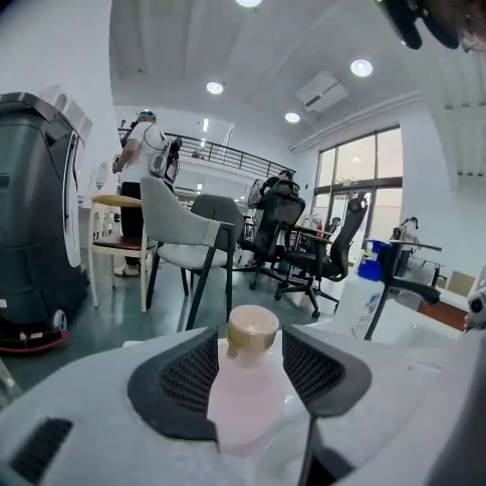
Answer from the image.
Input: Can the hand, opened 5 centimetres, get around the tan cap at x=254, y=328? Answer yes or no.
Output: yes
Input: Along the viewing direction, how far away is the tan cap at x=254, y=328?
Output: 8.4 centimetres
